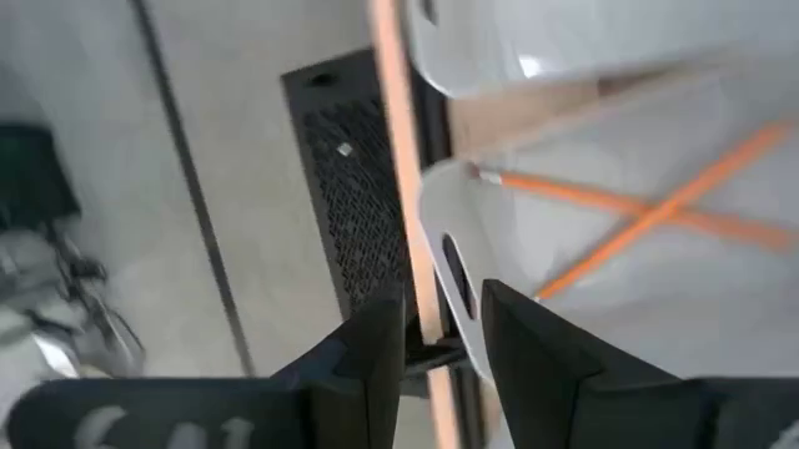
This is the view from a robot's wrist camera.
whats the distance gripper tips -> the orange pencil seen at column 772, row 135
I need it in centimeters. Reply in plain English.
I estimate 22.4 cm.
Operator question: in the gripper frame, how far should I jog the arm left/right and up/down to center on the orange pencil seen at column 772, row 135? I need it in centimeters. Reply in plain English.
Move the gripper 18.6 cm right and 2.9 cm up.
